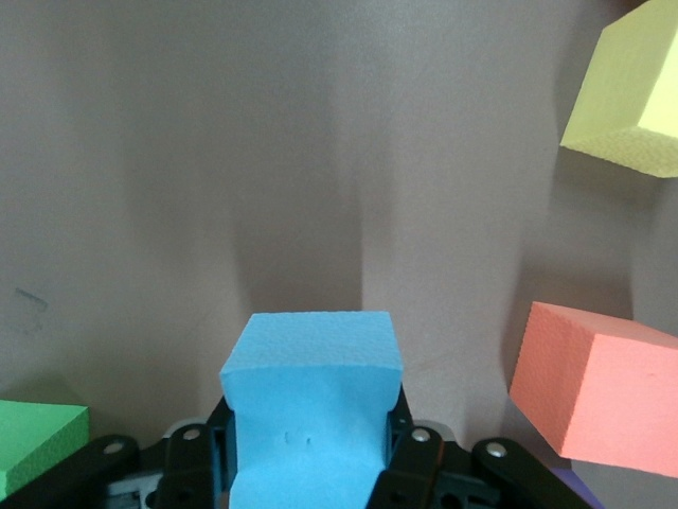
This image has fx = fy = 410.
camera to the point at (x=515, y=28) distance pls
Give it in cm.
About 21.5 centimeters from the camera.
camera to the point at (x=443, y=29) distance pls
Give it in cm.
The camera is 21.5 centimeters from the point at (x=443, y=29).
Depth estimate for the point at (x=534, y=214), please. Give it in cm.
The depth is 22.9 centimeters.
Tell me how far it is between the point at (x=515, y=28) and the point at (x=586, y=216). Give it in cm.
Just about 10.9 centimeters.
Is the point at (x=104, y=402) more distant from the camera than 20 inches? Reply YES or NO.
NO
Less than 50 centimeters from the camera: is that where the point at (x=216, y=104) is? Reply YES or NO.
YES
